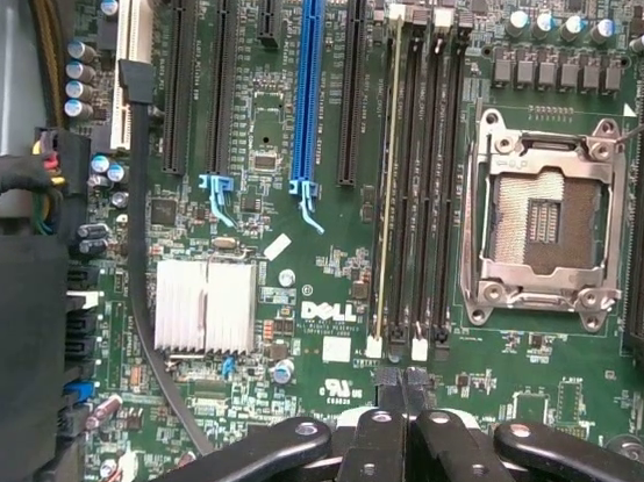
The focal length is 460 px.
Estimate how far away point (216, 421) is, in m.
0.224
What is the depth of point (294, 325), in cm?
22.3
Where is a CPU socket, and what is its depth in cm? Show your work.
Pixel: (541, 251)
Edges: (537, 309), (548, 132)
Span in pixels = sqrt((548 - 537)**2 + (309 - 132)**2) = 177 px
True span ~ 8.4 cm
Distance = focal length * true span / span in pixels = 460 * 8.4 / 177 = 21.8 cm
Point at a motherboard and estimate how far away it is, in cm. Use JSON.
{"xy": [399, 180], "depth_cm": 21.8}
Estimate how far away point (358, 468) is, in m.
0.085
